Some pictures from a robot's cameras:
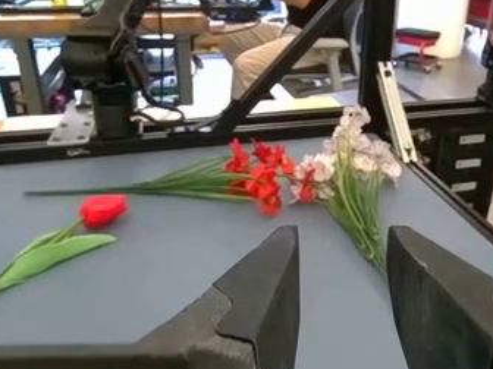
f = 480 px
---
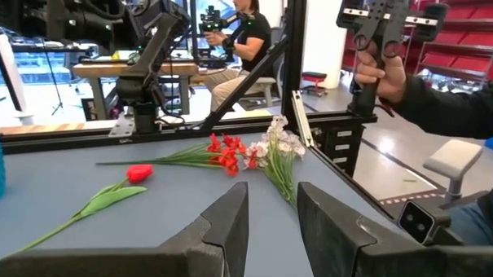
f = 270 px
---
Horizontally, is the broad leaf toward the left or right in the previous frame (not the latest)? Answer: left
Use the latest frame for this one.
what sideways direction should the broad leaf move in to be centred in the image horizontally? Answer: right
